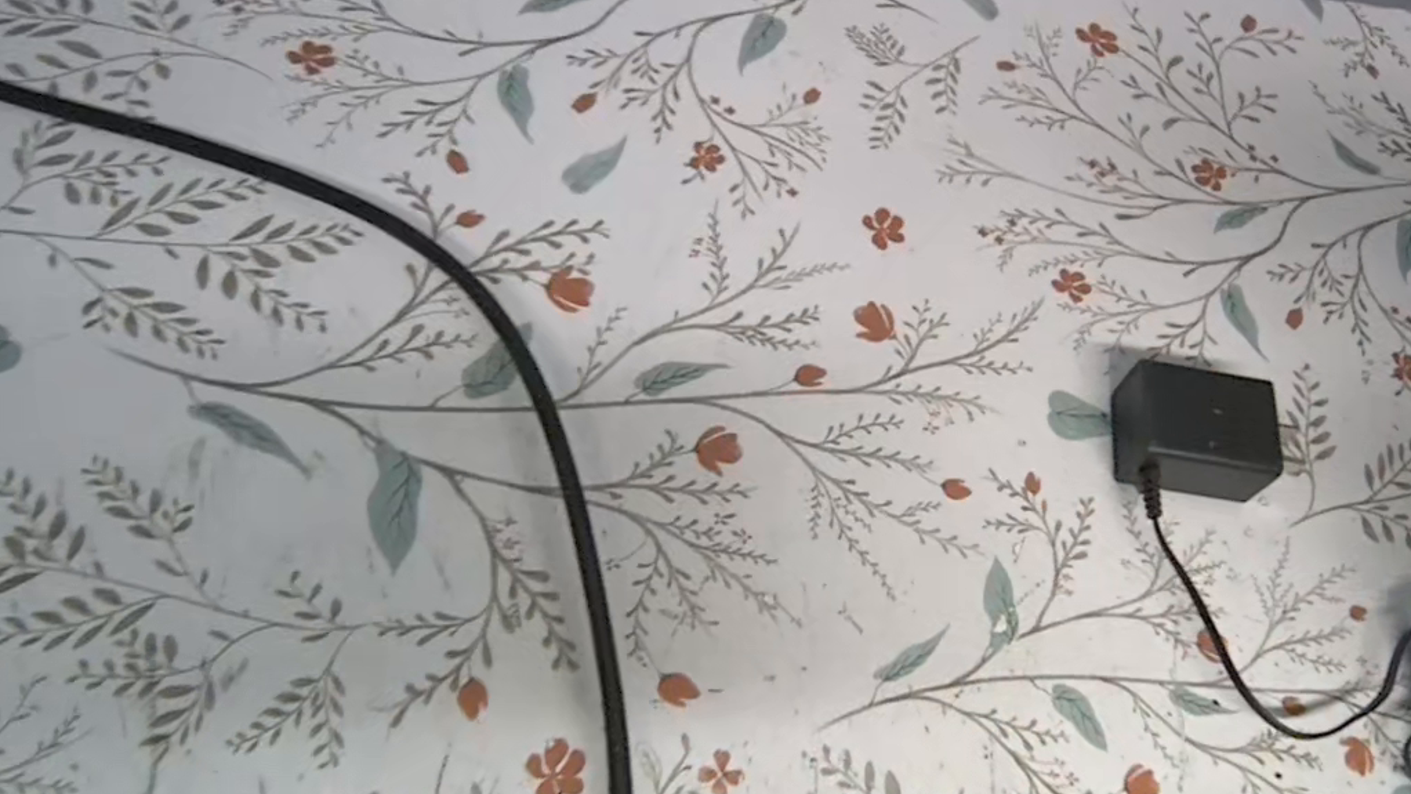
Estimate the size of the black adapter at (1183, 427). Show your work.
Real span ≈ 5.6 cm
Edges: (1111, 418), (1281, 441)
Span in the image = √((1281 - 1111)² + (441 - 418)²) = 172 px
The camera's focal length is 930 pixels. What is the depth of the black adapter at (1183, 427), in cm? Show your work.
Depth = focal length · real span / span in the image = 930 · 5.6 / 172 = 30.3 cm
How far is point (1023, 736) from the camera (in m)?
0.286
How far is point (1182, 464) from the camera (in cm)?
31.0
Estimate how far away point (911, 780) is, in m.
0.276
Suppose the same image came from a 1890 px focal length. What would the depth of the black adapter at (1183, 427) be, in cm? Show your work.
Depth = focal length · real span / span in the image = 1890 · 5.6 / 172 = 61.5 cm
